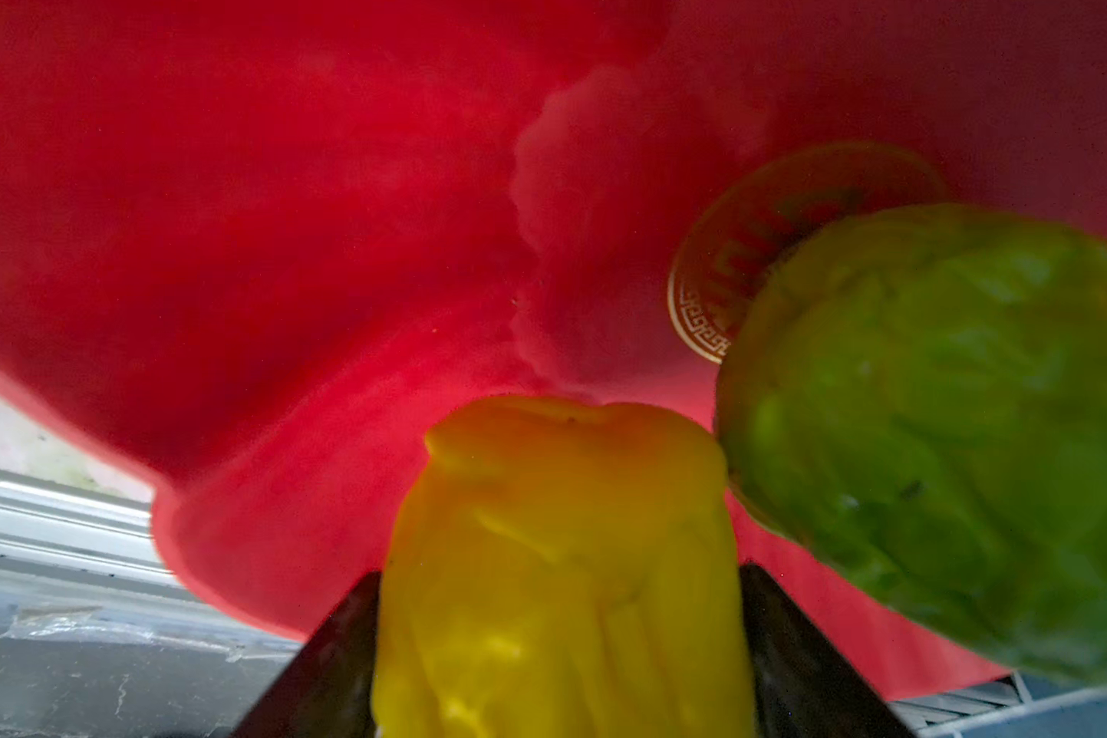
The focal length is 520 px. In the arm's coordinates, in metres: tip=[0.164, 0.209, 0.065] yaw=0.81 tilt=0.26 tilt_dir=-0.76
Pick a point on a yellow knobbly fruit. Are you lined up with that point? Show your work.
Yellow knobbly fruit: pixel (561, 614)
Where the gripper would land: (548, 372)
Offset right in the picture ≈ 0.001 m
Offset up in the picture ≈ 0.028 m (measured in the arm's xy plane; from this camera angle, the point appears below the landing spot)
Picture right, in the arm's axes = (cos(yaw), sin(yaw)) = (cos(0.81), sin(0.81)) = (0.689, 0.724)
Picture up, in the arm's axes = (-sin(yaw), cos(yaw)) = (-0.724, 0.689)
Move = offset right * picture right + offset up * picture up = 0.001 * (0.689, 0.724) + 0.028 * (-0.724, 0.689) = (-0.020, 0.020) m
New position = tip + move = (0.164, 0.209) + (-0.020, 0.020) = (0.144, 0.229) m
Distance to move = sqrt((-0.020)^2 + 0.020^2) = 0.028 m
Lined up (within 0.02 m)? 0.028 >= 0.02, so no
